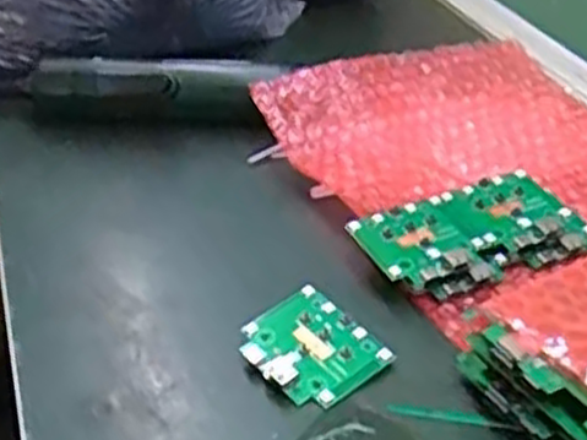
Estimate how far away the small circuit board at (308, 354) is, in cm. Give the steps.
Edges: (264, 311), (357, 389)
Actual size ≈ 5.6 cm
Size in the image = √((357 − 264)² + (389 − 311)²) = 121 px
Focal length ≈ 950 px
Distance = focal length × actual size ÷ size in the image = 950 × 5.6 ÷ 121 = 44.0 cm
